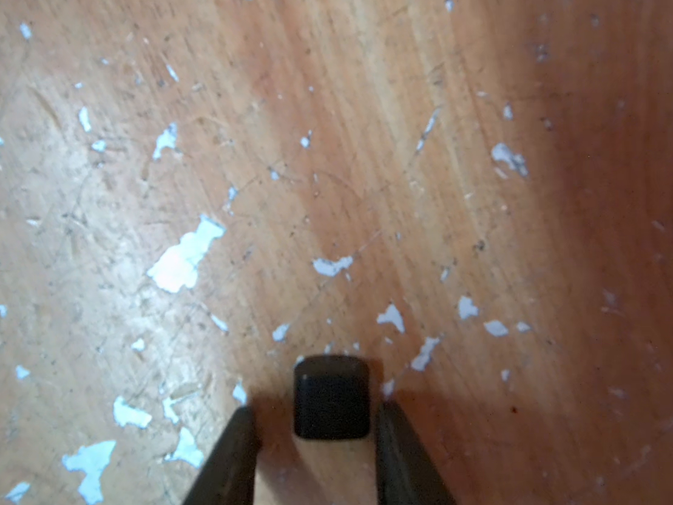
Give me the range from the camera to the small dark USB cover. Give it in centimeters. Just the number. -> 9.3
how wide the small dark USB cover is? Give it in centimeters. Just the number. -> 1.8
